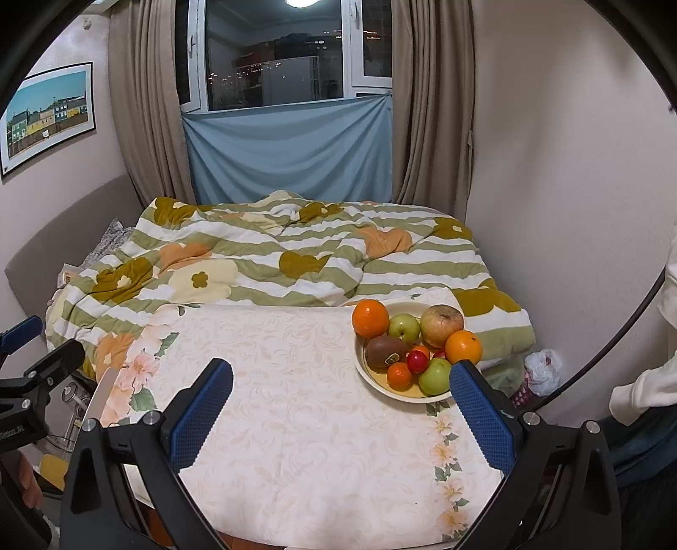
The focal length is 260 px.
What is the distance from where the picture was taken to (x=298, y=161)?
145.7cm

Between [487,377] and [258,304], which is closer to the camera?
[487,377]

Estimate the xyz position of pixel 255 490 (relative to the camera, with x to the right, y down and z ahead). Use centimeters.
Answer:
(-10.5, 25.2, 24.0)

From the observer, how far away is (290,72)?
112.0 cm

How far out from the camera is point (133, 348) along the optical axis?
401 millimetres

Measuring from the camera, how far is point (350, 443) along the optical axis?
29.7 centimetres

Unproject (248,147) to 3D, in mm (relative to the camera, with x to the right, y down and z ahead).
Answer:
(-567, -885, 1377)

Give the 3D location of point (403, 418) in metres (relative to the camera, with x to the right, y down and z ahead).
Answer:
(0.089, 0.179, 0.321)

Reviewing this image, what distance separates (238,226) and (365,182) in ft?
2.916

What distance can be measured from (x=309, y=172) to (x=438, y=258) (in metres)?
1.012

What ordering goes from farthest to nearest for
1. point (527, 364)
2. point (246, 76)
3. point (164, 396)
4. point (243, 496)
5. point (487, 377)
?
point (246, 76) > point (527, 364) > point (487, 377) > point (164, 396) > point (243, 496)

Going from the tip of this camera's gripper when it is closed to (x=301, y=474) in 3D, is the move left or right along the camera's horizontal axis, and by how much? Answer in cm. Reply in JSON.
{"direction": "left", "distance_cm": 4.8}

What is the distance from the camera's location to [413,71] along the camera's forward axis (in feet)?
3.049

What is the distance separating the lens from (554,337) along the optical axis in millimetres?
635

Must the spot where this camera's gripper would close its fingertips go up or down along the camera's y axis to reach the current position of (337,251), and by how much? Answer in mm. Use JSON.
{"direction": "up", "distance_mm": 167}

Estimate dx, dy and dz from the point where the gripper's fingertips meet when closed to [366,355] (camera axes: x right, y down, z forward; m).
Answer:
(0.038, 0.060, 0.238)

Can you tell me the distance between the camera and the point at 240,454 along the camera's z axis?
27.8 centimetres

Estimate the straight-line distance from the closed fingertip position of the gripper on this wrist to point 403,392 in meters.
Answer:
0.261

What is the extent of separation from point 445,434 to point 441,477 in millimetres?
64

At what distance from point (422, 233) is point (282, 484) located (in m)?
1.027

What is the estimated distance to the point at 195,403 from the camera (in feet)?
0.243

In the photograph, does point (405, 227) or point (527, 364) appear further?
point (405, 227)

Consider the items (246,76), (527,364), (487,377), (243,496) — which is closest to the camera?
(243,496)

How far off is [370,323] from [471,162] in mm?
1262

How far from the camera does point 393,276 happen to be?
88.2 cm

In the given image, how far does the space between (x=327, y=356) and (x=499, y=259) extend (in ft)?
3.258

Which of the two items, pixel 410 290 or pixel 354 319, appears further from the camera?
pixel 410 290
